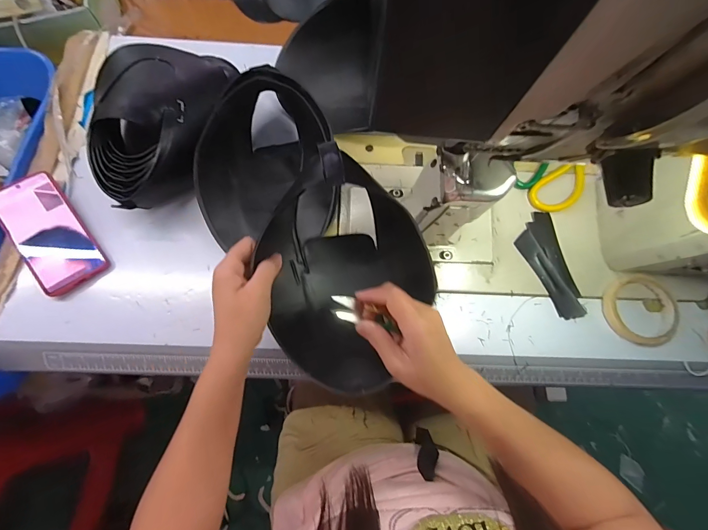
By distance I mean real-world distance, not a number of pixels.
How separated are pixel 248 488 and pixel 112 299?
83.8 cm

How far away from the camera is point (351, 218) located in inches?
18.85

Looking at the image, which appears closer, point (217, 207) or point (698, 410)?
point (217, 207)

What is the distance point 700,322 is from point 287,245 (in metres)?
0.541

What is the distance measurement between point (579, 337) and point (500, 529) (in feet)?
0.942

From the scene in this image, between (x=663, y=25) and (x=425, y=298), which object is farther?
(x=425, y=298)

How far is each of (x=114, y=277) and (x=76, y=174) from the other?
16.9cm

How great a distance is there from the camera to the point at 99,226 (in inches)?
19.05

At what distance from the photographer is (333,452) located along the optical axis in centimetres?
50.0

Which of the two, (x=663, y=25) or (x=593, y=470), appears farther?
(x=593, y=470)

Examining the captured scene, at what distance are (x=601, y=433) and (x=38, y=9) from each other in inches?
67.97

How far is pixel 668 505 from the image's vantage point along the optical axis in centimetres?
105.0

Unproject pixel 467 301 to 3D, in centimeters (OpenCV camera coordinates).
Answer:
(15.0, 4.8, 46.1)

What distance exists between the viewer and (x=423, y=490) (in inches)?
15.07

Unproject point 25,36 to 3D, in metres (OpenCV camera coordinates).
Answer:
(-0.558, -0.389, 0.595)

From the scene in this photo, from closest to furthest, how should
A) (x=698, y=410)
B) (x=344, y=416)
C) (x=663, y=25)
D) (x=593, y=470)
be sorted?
(x=663, y=25), (x=593, y=470), (x=344, y=416), (x=698, y=410)

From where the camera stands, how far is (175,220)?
19.57 inches

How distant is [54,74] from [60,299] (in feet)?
1.217

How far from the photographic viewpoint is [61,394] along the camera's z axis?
0.800 meters

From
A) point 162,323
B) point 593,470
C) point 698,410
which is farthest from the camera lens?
point 698,410

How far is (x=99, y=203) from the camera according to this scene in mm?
496

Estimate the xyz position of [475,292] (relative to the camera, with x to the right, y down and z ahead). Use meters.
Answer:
(0.162, 0.037, 0.466)

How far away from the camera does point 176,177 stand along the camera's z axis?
0.462m
